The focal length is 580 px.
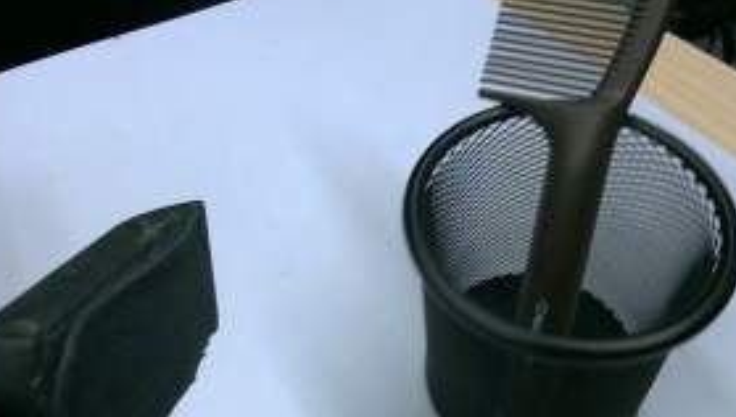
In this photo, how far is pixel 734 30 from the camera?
1394mm

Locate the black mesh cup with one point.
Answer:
(581, 394)

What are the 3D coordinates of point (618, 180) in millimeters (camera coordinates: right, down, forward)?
(84, -9, 182)

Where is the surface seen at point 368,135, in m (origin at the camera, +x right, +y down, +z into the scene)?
(0.001, -0.041, 0.327)

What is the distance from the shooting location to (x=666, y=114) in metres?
0.316

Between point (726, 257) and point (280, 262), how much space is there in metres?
0.192

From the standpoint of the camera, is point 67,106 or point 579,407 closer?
point 579,407

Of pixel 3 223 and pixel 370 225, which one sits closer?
pixel 370 225

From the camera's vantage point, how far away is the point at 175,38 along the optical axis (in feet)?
1.347

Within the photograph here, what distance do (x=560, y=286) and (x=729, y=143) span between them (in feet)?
0.779

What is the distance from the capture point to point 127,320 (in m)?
0.070

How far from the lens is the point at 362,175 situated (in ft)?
1.005

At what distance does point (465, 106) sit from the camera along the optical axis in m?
0.335

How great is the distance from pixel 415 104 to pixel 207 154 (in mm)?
122

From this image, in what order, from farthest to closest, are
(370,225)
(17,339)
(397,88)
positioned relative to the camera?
(397,88), (370,225), (17,339)

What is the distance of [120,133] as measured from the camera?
1.146 ft

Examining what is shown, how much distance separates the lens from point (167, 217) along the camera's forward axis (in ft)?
0.279

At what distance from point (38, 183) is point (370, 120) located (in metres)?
0.181
